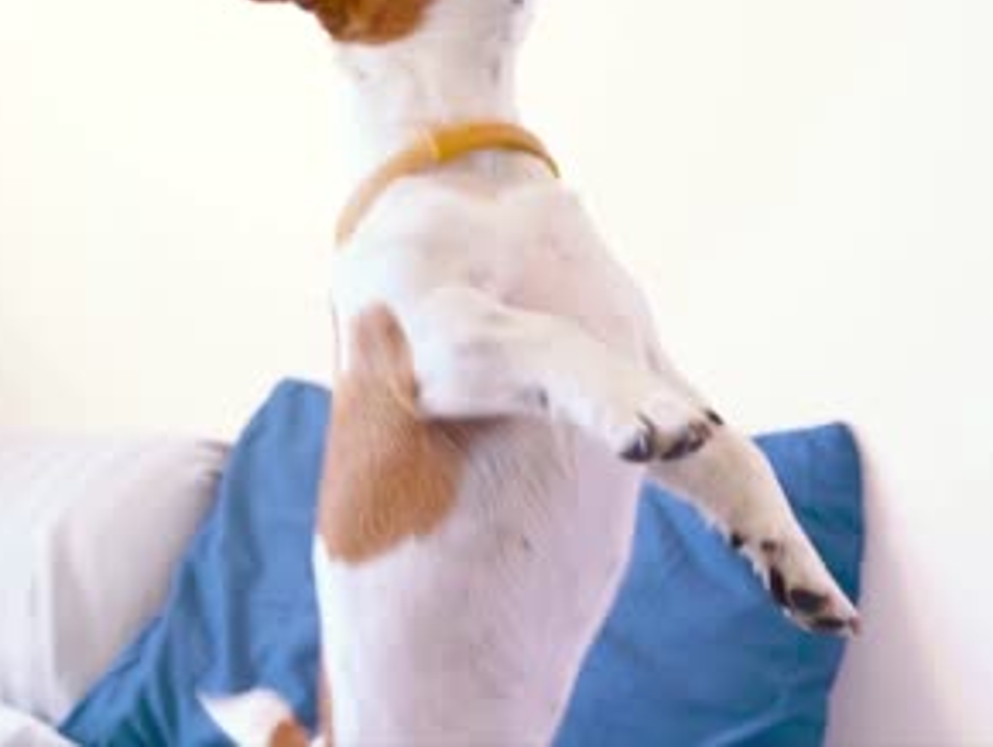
In camera coordinates, the yellow collar has a depth of sixty-nine centimetres.
